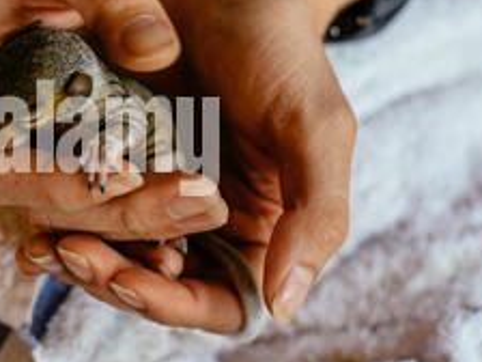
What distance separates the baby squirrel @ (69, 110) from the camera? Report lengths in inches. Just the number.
11.5

